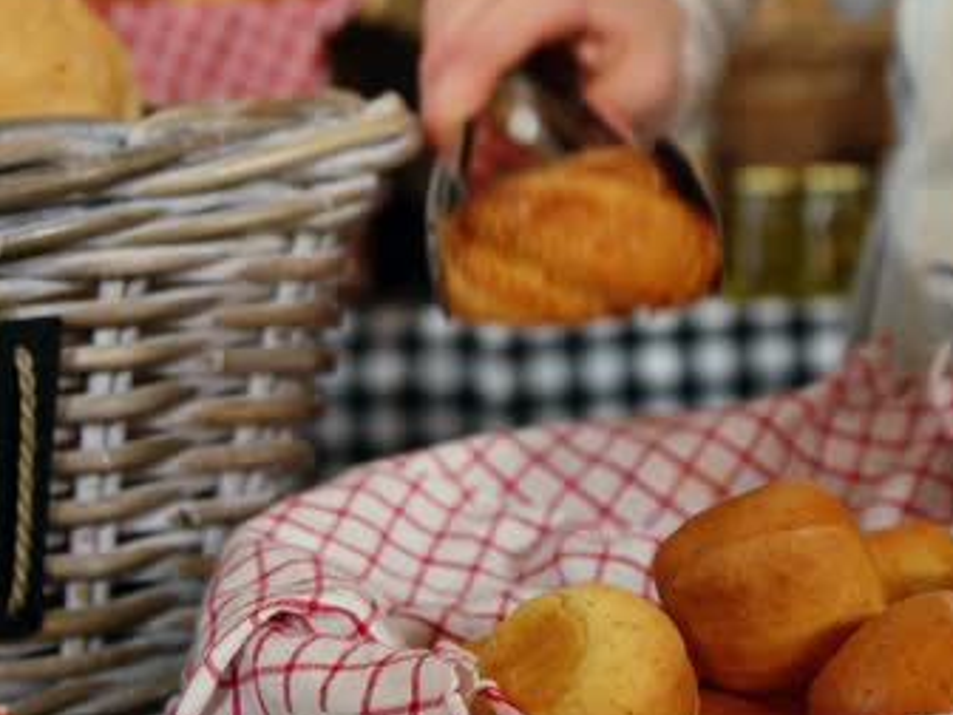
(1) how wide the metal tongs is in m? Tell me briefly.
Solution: Somewhere near 0.101 meters.
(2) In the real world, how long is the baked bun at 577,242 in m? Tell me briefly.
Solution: 0.096 meters or so.
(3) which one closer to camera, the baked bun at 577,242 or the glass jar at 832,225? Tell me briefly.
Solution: Looks like the baked bun.
